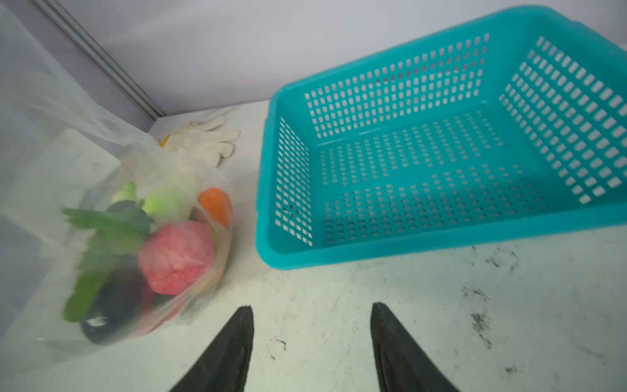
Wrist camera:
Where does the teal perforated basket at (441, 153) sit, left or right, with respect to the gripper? right
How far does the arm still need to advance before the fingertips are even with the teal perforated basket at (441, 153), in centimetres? 24.1
